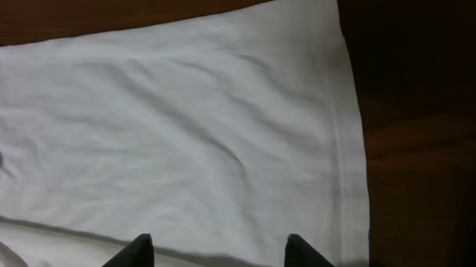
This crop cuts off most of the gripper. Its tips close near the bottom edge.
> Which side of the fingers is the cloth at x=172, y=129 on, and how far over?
Left by 0.041 m
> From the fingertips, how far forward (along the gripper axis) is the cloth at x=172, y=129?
0.159 m
